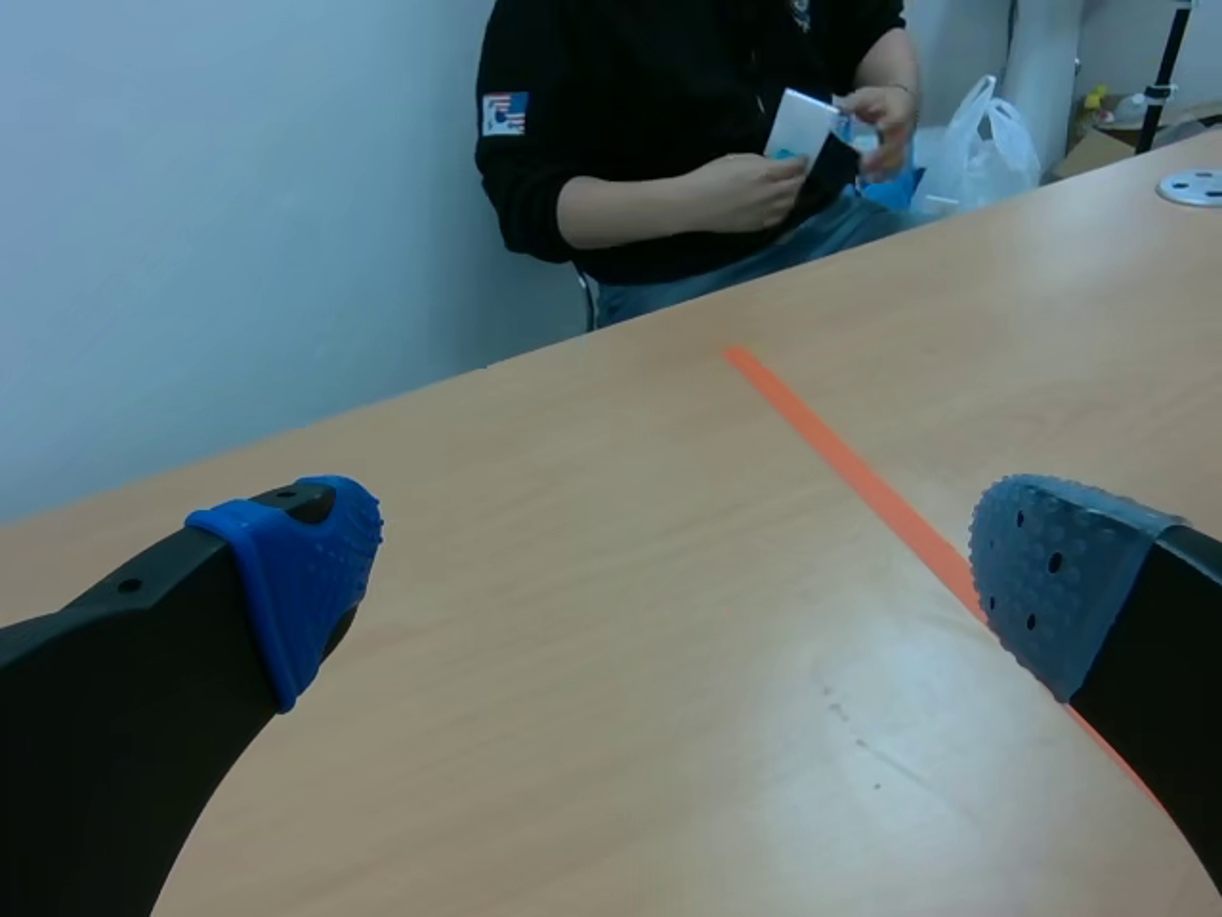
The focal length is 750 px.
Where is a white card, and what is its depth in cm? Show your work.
Pixel: (804, 125)
Opposite edges: (775, 121), (825, 141)
Size in the image = √((825 - 775)² + (141 - 121)²) = 54 px
Physical size ≈ 6.0 cm
Distance from the camera = focal length × physical size / size in the image = 750 × 6.0 / 54 = 83.3 cm
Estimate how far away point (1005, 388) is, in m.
0.497
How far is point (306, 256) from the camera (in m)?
0.885
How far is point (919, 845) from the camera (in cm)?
29.4
